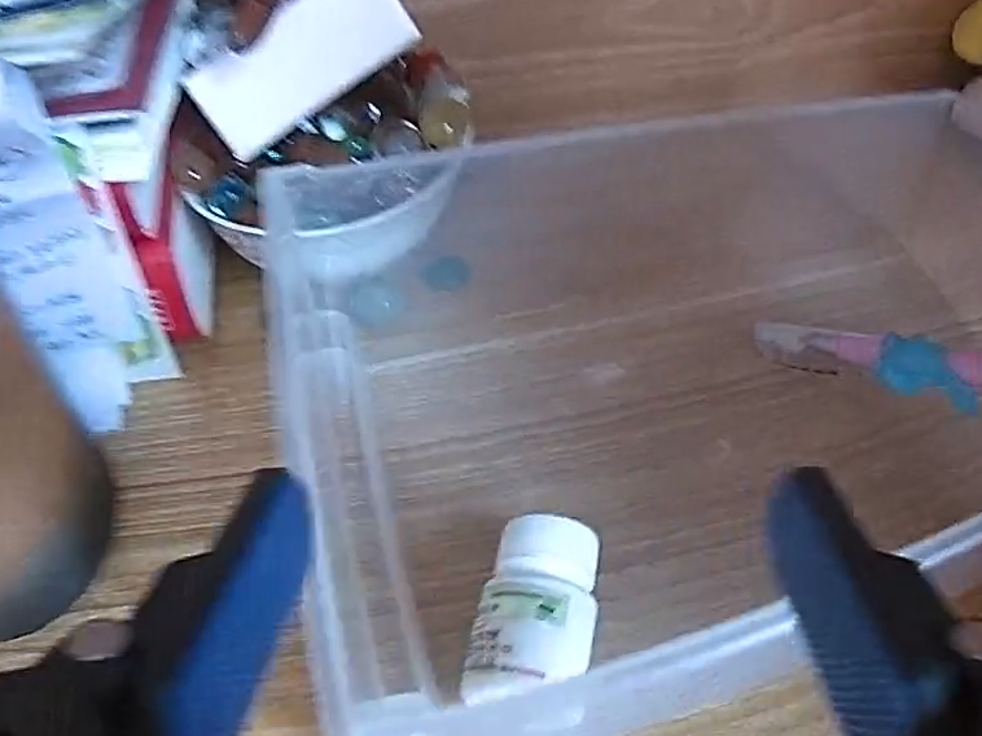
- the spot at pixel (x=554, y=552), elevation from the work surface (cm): 3
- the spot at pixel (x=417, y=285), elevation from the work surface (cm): 2
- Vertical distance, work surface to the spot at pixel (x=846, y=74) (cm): 2
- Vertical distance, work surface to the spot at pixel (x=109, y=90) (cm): 11
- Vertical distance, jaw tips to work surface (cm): 10
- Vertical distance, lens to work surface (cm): 21
